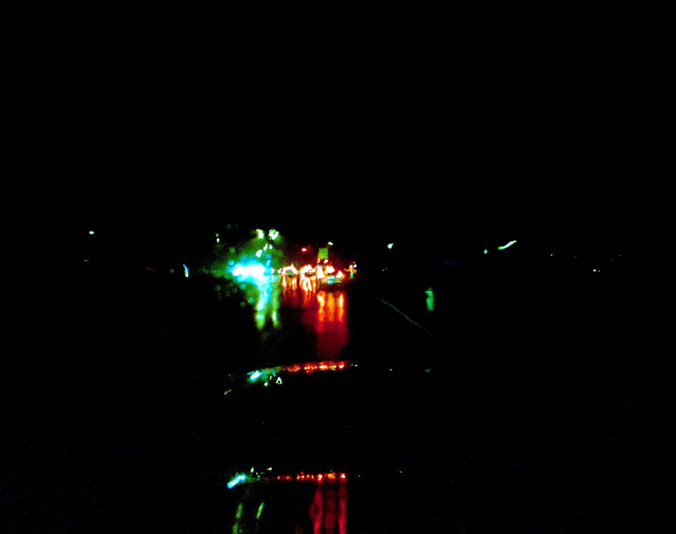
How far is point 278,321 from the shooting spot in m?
7.04

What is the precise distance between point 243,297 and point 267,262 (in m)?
50.1

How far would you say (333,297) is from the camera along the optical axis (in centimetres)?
1663

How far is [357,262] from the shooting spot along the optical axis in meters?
70.1

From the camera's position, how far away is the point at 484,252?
9850mm

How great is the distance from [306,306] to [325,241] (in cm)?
5877

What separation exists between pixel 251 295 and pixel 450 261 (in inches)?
415

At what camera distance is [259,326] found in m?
6.46

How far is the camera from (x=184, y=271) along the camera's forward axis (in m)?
59.8

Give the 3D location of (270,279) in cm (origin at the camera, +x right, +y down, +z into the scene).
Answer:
(-1761, 345, 6121)

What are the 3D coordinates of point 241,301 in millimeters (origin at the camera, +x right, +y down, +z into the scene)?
(-4538, 1585, 11341)

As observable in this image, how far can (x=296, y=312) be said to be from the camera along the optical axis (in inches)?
334

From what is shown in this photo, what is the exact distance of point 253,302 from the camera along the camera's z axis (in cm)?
1095

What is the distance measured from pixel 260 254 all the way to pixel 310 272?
77.4ft

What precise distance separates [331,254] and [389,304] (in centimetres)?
5869

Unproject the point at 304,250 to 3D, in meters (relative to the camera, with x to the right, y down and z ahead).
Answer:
(-9.96, -3.91, 66.37)

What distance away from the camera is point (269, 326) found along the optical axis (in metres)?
6.50
